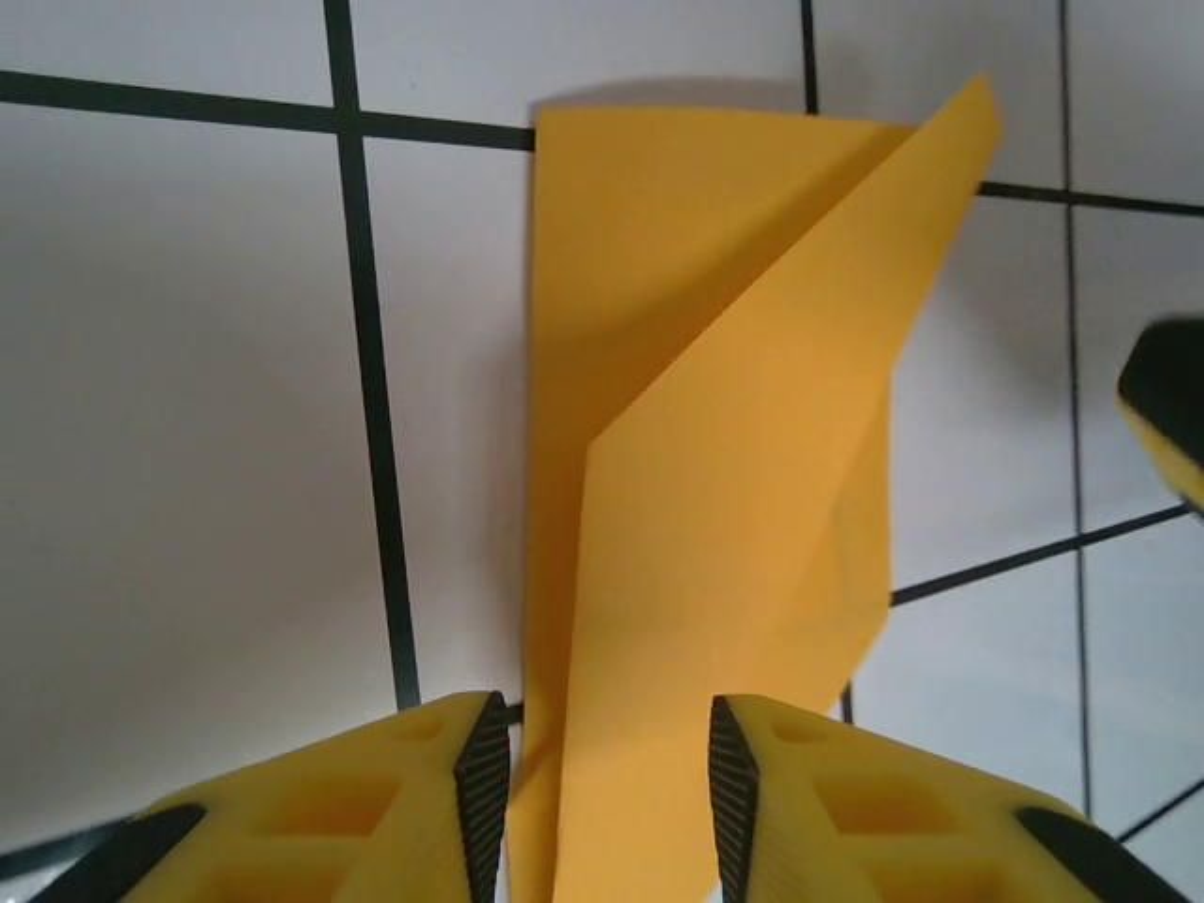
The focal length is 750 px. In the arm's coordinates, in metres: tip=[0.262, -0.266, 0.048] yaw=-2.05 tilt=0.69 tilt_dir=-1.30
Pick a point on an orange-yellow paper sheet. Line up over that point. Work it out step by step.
Orange-yellow paper sheet: pixel (734, 271)
Spot straight below the gripper: (486, 651)
Error right in the picture ≈ 0.053 m
Error up in the picture ≈ 0.071 m
Picture right, in the arm's axes = (cos(yaw), sin(yaw)) = (cos(-2.05), sin(-2.05)) = (-0.461, -0.887)
Picture up, in the arm's axes = (-sin(yaw), cos(yaw)) = (0.887, -0.461)
Move = error right * picture right + error up * picture up = 0.053 * (-0.461, -0.887) + 0.071 * (0.887, -0.461) = (0.039, -0.080) m
Target = tip + move = (0.262, -0.266) + (0.039, -0.080) = (0.301, -0.346) m
Length of the move = sqrt(0.039^2 + (-0.080)^2) = 0.089 m
Lined up already (within 0.02 m)? 0.089 >= 0.02, so no
